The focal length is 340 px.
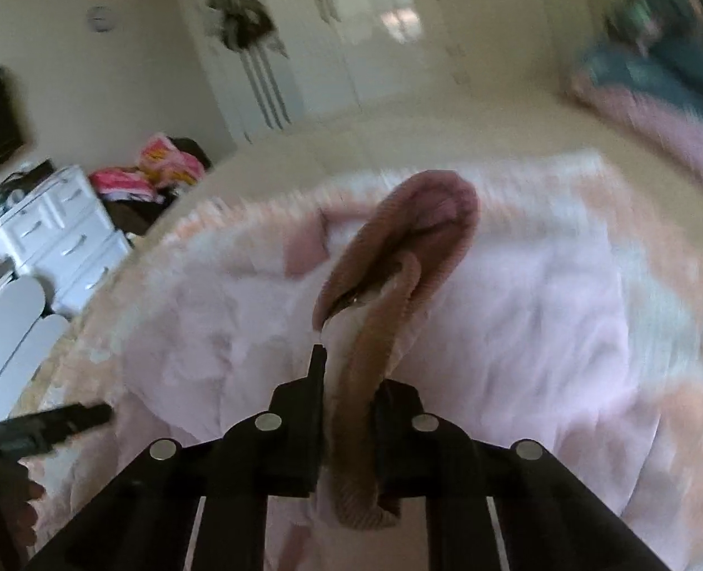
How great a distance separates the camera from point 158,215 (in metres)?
1.53

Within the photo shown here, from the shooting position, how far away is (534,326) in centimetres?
23.1

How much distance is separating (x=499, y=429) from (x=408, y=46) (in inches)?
99.37

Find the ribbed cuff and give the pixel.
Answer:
[398, 261]

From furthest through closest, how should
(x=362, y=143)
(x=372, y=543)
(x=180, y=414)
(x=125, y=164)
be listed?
(x=125, y=164)
(x=362, y=143)
(x=180, y=414)
(x=372, y=543)

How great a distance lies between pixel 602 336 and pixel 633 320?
0.10 m

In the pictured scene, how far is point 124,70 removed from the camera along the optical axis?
1.69m

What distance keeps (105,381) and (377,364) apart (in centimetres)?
49.4

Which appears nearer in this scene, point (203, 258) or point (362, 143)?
point (203, 258)

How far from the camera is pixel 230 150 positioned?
3.12m

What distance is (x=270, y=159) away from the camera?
1.08 m

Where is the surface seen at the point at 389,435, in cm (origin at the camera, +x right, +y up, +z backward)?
(0.9, -3.7, -7.7)

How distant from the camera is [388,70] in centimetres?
210.5

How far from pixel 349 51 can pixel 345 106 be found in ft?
1.43

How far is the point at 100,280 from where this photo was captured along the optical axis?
1268 millimetres

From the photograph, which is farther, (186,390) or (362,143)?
(362,143)

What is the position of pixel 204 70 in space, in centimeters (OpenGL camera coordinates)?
(-144.9, 209.9, -263.4)

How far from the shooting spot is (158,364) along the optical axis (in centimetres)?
36.0
